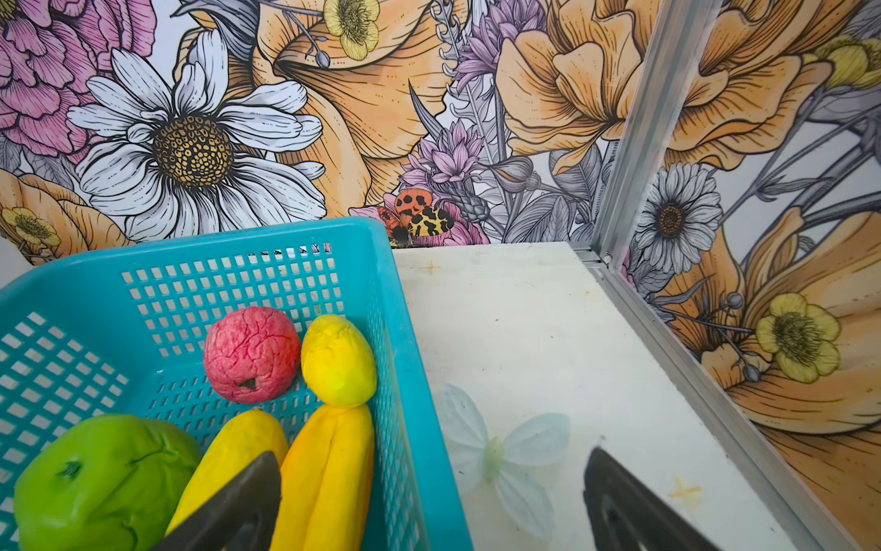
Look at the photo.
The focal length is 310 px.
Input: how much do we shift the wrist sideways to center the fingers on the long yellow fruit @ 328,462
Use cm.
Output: 6.0 centimeters to the left.
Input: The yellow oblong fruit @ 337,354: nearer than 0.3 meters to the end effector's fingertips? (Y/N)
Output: Y.
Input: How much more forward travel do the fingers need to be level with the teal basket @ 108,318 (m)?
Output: Approximately 0.153 meters.
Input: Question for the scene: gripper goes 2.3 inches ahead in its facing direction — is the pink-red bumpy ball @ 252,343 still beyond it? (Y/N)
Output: Y.
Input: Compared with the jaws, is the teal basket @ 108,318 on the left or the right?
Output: Left.
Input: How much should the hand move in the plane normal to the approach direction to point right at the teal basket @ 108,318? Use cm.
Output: 27.0 centimeters to the left; 4.6 centimeters down.
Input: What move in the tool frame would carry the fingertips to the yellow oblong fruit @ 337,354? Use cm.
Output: 6.3 centimeters to the left; 3.8 centimeters down; 9.9 centimeters forward.
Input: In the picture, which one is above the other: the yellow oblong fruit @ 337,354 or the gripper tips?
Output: The yellow oblong fruit @ 337,354.
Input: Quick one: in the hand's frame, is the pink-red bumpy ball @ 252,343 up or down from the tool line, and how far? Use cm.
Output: 4.4 centimeters down.
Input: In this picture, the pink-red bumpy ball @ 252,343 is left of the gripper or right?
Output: Left.
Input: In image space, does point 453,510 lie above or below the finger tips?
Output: Below.
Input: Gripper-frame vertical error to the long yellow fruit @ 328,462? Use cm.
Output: 7.3 centimeters down.
